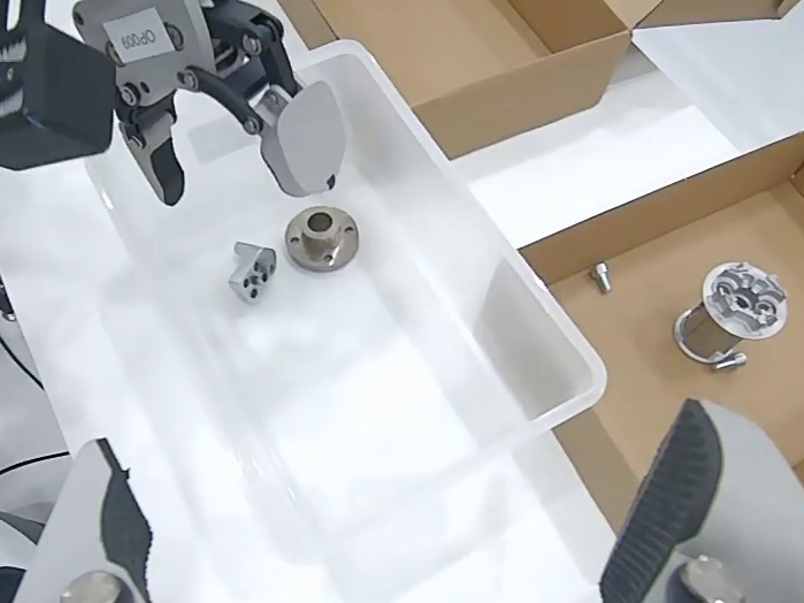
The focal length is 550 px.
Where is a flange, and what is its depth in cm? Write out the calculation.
Location: (323, 239)
Edge pixels: (284, 239), (358, 239)
Size in pixels = 358 - 284 = 74 px
Real size ≈ 5.5 cm
Distance = focal length · real size / size in pixels = 550 · 5.5 / 74 = 40.9 cm
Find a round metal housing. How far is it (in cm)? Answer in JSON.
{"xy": [734, 311], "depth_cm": 36.7}
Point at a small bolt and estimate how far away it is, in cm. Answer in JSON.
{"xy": [603, 275], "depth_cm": 42.2}
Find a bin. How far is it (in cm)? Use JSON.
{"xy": [544, 319], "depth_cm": 32.7}
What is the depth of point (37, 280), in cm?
39.8
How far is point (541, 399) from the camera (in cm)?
36.5
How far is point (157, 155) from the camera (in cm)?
31.7
